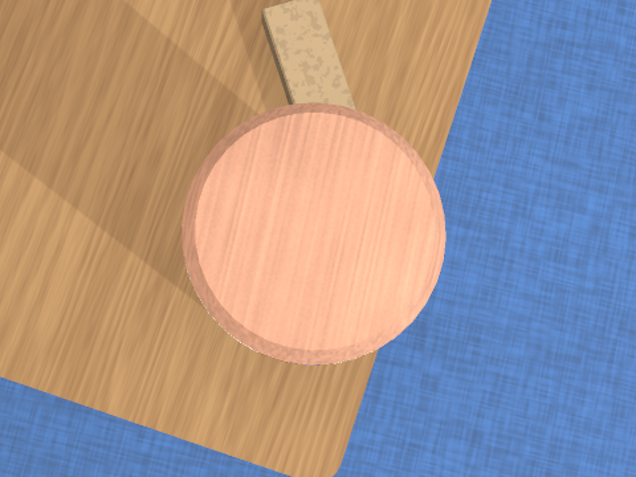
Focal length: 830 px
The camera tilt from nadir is 8°.
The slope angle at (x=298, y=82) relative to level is 0°.
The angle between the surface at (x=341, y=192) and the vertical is 90°.
